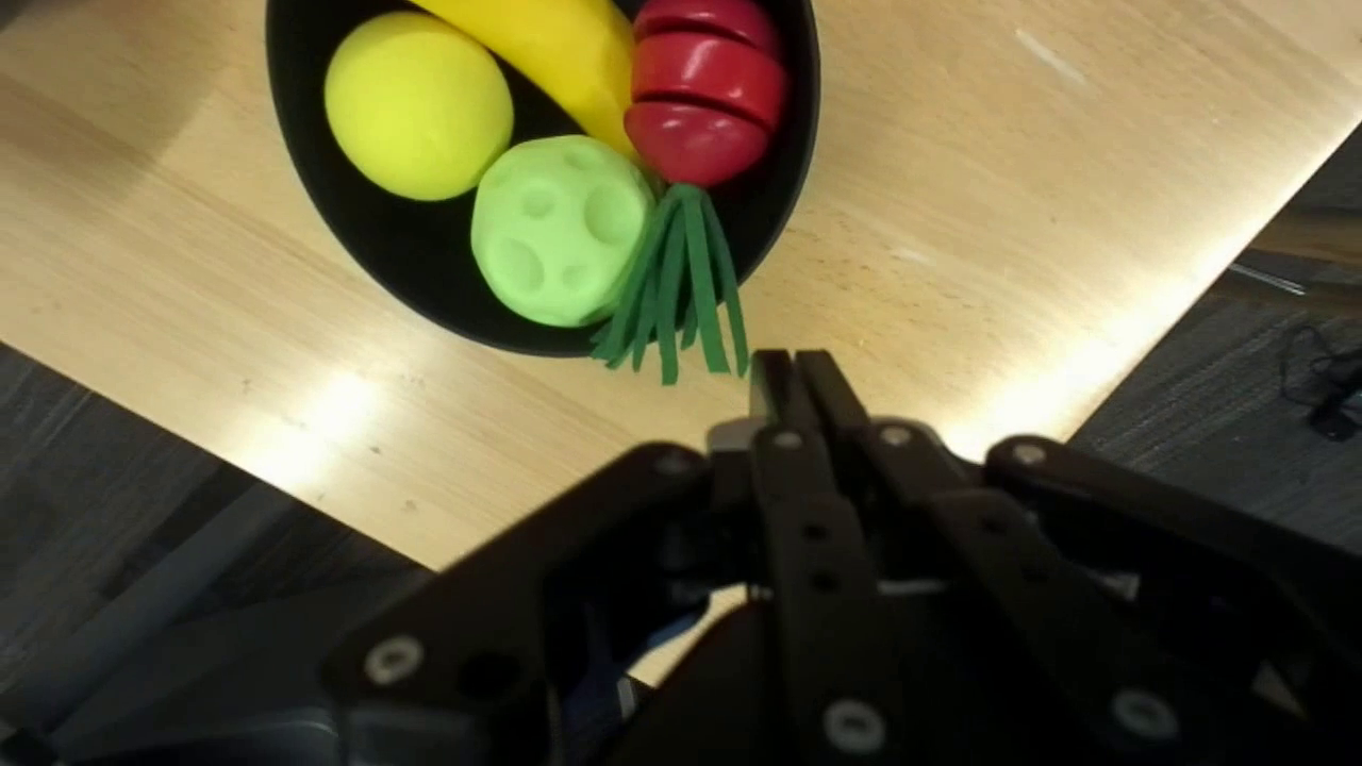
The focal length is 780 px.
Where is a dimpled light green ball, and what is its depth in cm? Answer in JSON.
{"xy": [565, 200], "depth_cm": 24.2}
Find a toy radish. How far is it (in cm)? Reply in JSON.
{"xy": [702, 118], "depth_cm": 23.9}
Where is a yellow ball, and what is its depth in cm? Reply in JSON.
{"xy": [418, 94], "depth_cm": 24.1}
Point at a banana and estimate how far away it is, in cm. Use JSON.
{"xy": [560, 38], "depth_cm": 24.7}
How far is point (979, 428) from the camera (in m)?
0.33
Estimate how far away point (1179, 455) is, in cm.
127.4
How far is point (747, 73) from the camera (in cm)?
23.6
